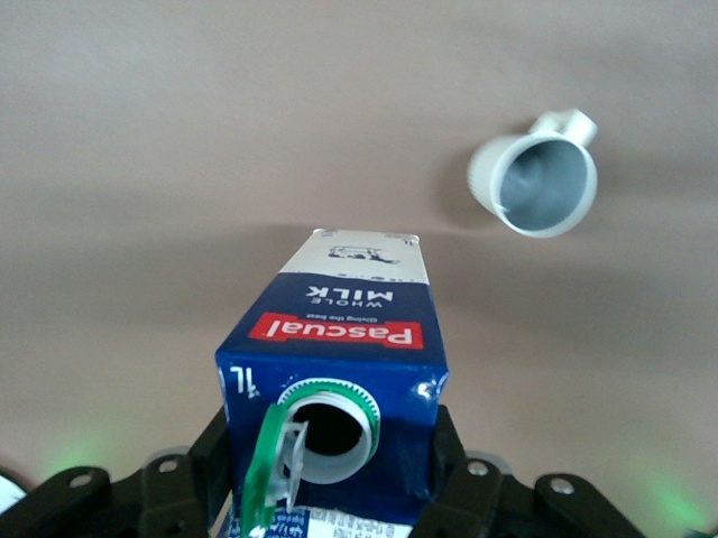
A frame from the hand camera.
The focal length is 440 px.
Question: Looking at this photo, would you say the milk @ (337, 370) is nearer to the camera than the cup @ (533, 187)?
Answer: Yes.

Question: Which has the larger distance to the camera, the surface at (92, 275) or the surface at (283, 25)?
Answer: The surface at (92, 275).

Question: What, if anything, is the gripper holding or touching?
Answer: A milk carton.

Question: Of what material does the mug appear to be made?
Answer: The mug appears to be made of ceramic.

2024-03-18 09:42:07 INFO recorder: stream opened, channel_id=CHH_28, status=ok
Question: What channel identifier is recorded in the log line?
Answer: The recorded channel identifier is CHH_28.

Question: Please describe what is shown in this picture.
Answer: A robotic gripper is positioned around an open blue and white carton of Pascual whole milk, with an upright white mug standing nearby on a plain, light-coloured surface.

